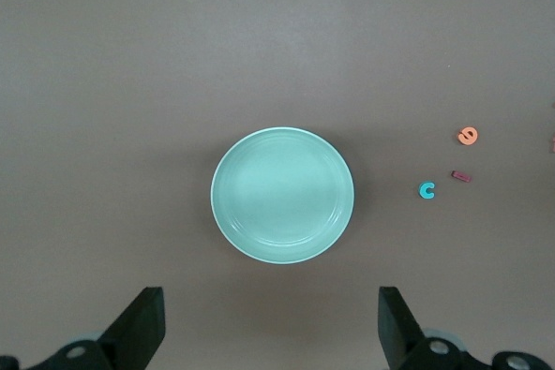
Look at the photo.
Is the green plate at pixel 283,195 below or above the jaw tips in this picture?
above
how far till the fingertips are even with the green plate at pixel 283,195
35.9 centimetres
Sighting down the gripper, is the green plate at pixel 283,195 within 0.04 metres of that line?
yes
